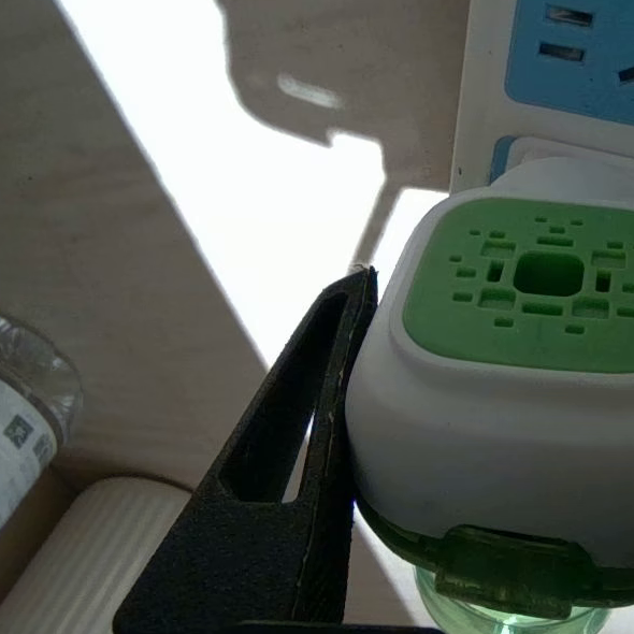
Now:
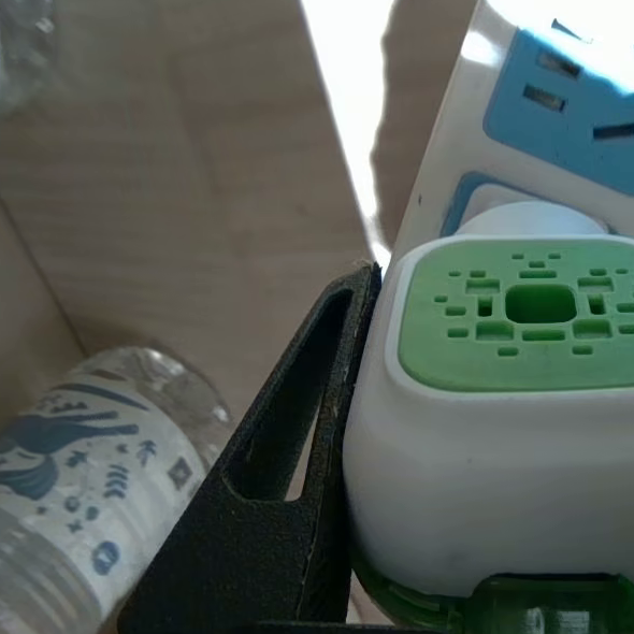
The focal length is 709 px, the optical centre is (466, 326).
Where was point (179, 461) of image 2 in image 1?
[16, 419]
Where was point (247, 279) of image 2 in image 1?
[48, 228]
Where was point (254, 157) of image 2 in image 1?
[15, 99]
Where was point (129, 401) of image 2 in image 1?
out of view
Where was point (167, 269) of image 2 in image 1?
out of view
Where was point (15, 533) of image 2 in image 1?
out of view
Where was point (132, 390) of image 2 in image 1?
out of view
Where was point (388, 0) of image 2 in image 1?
out of view
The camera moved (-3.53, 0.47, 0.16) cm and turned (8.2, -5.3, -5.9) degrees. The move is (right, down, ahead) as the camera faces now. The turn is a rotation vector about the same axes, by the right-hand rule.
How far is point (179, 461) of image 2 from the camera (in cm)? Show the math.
In image 1: (16, 419)
Lens distortion: small
With the camera's turn undone = (16, 419) rotated by (-8.2, 5.3, 5.9) degrees = (82, 474)
Parallax in x = 82 − 179 = -97 px
Pixels from centre = 82 − 466 = -384 px
Depth = (focal length × move right − pixels from centre × move ahead) ÷ parallax = (709 × (-3.53) − (-384) × 0.16) ÷ (-97) = (-2502.77 − (-61.44)) ÷ (-97) = -2441.33 ÷ (-97) = 25.2 cm
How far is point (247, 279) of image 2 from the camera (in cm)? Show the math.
In image 1: (48, 228)
Lens distortion: small
With the camera's turn undone = (48, 228) rotated by (-8.2, 5.3, 5.9) degrees = (143, 296)
Parallax in x = 143 − 247 = -104 px
Pixels from centre = 143 − 466 = -323 px
Depth = (focal length × move right − pixels from centre × move ahead) ÷ parallax = (709 × (-3.53) − (-323) × 0.16) ÷ (-104) = (-2502.77 − (-51.68)) ÷ (-104) = -2451.09 ÷ (-104) = 23.6 cm
